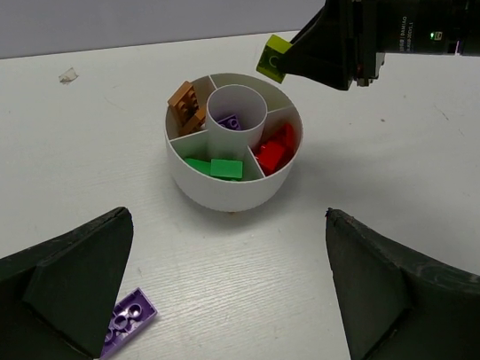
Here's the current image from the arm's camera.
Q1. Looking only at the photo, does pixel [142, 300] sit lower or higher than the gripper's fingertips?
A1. Lower

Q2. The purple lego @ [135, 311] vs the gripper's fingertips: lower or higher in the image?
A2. Lower

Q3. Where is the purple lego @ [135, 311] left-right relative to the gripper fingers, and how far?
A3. 3.9 inches to the left

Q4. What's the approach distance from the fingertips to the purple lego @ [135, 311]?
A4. Around 1.3 inches

